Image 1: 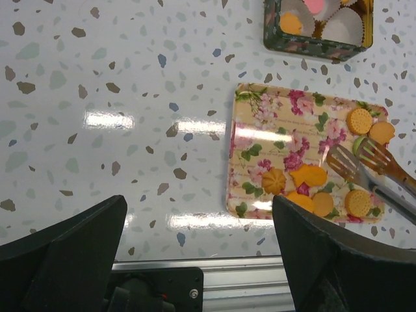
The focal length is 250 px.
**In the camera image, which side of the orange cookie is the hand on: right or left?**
Left.

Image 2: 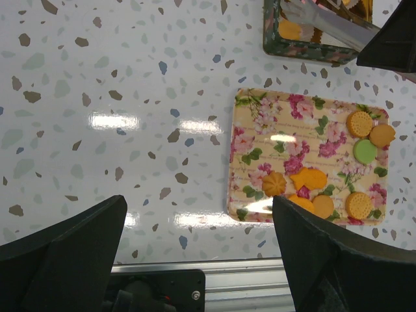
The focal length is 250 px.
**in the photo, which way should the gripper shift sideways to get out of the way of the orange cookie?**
Left.

